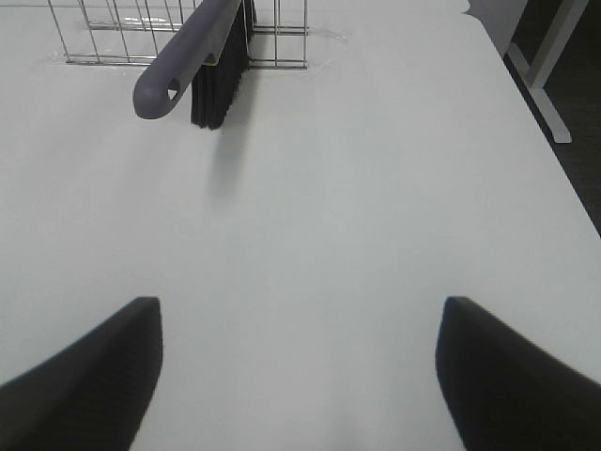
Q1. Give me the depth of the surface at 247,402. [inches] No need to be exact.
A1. 13

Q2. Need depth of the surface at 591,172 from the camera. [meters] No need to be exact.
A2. 1.46

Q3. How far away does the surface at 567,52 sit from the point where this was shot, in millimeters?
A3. 1885

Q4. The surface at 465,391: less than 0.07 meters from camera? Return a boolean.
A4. false

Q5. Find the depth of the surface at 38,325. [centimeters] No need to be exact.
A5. 37

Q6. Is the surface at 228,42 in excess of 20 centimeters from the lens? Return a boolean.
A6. true

